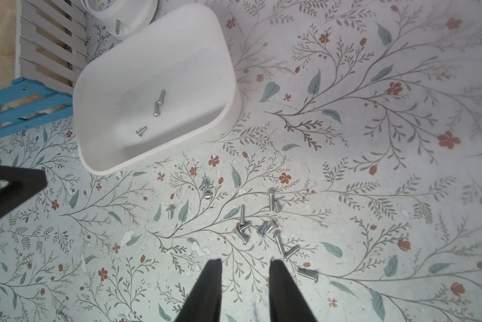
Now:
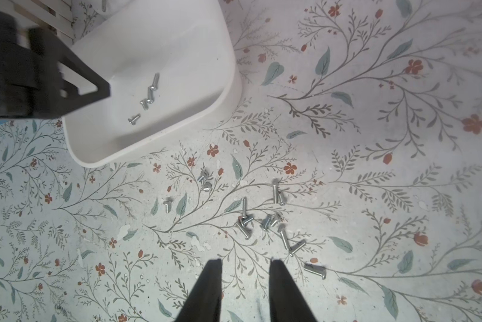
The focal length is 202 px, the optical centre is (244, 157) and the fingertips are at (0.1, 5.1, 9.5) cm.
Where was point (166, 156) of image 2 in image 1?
[169, 166]
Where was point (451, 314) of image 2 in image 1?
[433, 316]
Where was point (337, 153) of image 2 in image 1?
[328, 164]
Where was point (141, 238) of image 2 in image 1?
[144, 243]
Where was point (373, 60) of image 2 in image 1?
[359, 81]
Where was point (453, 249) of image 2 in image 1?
[433, 253]
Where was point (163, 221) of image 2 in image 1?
[166, 227]
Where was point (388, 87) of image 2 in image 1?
[372, 106]
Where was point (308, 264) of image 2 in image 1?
[301, 268]
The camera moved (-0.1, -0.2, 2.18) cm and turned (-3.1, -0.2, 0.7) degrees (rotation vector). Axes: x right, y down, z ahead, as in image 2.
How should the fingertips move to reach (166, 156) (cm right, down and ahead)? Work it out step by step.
Match in image 1: (169, 166)
Lens distortion: small
With the camera's turn undone = (169, 166) rotated by (3.1, 0.2, -0.7) degrees = (170, 156)
Disparity in x = 170 − 166 = 4 px, too small to triangulate
Depth by eye ≈ 29.9 cm
Right of the camera ≈ -11.5 cm
Down from the camera ≈ 0.0 cm
From the fingertips = (right, down, depth) − fingertips = (-11.5, 0.0, 29.9) − (0.1, 5.1, 9.5) = (-11.6, -5.1, 20.4) cm
If I closed now, would that point be between the fingertips? no
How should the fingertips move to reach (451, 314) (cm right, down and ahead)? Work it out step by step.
Match in image 1: (433, 316)
Lens distortion: small
With the camera's turn undone = (433, 316) rotated by (3.1, 0.2, -0.7) degrees = (429, 297)
Disparity in x = 429 − 451 = -22 px
Pixels from centre = 429 − 244 = 185 px
Depth = (focal length × move right − pixels from centre × move ahead) ÷ disparity = (202 × (-0.1) − 185 × 2.18) ÷ (-22) = (-20.2 − 403.3) ÷ (-22) = -423.5 ÷ (-22) = 19.2 cm
Right of the camera ≈ 19.8 cm
Down from the camera ≈ 14.0 cm
From the fingertips = (right, down, depth) − fingertips = (19.8, 14.0, 19.2) − (0.1, 5.1, 9.5) = (19.7, 8.9, 9.7) cm
If I closed now, would that point be between the fingertips? no
